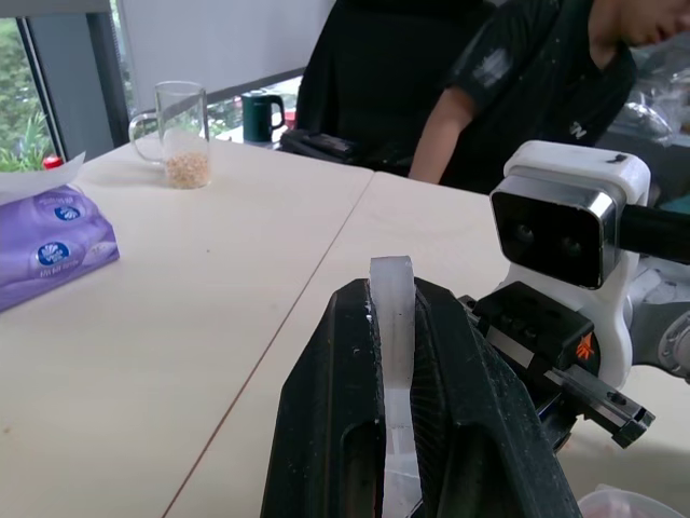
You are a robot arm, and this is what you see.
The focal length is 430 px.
Prompt: Distance between the flat white plunger at 395,355 and the dark shirt at 516,85 please
In inches, please.
Response: 36.9 inches

Prompt: Guess how far pixel 425,335 is from the lens. In inches, please.
Response: 2.9 inches

Prompt: Is the flat white plunger at 395,355 or the dark shirt at 516,85 the nearer one?
Response: the flat white plunger

Prompt: Determine whether pixel 17,494 is positioned farther from the camera than pixel 432,383.
Response: yes

Prompt: Tell which is farther away: pixel 497,393 or pixel 91,249.
Response: pixel 91,249

Prompt: Check which of pixel 595,177 and pixel 67,192 is farther from the camera.
Response: pixel 67,192

